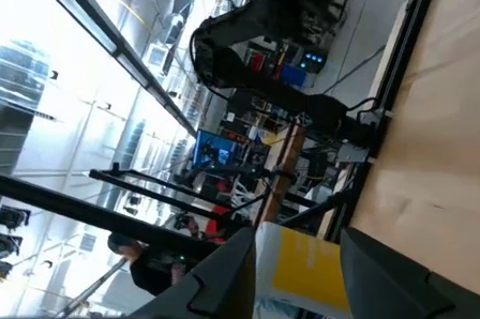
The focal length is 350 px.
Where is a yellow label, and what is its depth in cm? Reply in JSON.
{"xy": [308, 276], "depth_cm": 47.9}
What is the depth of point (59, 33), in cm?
261.1
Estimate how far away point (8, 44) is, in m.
2.234
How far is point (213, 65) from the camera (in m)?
0.662
